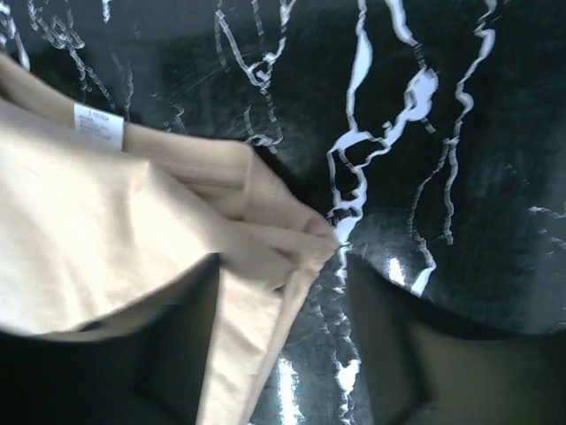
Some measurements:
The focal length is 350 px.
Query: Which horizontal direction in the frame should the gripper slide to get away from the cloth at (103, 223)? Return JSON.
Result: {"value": "right"}
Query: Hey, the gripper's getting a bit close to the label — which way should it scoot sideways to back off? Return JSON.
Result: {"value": "right"}
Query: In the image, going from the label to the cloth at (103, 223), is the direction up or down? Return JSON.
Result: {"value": "down"}
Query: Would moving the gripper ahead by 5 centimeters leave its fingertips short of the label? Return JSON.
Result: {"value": true}
